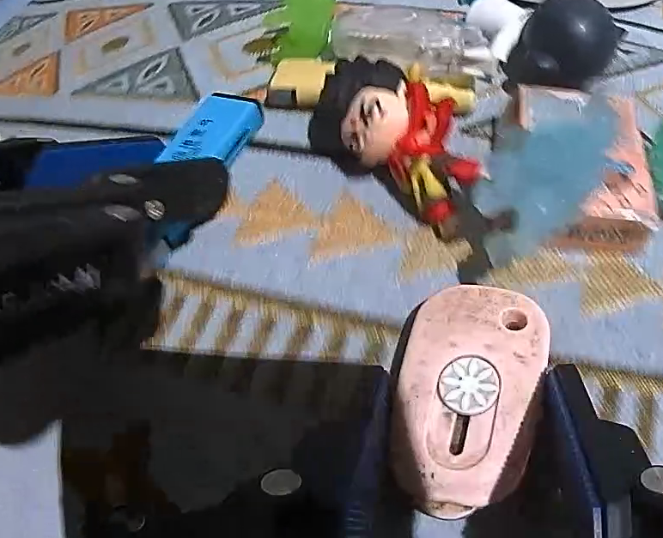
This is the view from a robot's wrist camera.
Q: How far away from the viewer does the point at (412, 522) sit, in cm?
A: 11.1 cm.
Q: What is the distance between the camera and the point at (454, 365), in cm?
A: 11.8 cm.
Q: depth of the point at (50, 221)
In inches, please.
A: 3.7 in.
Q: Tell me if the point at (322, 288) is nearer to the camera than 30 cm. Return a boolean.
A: True
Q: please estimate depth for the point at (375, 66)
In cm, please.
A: 15.8 cm.
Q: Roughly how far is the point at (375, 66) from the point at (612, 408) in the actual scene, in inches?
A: 4.8 in.
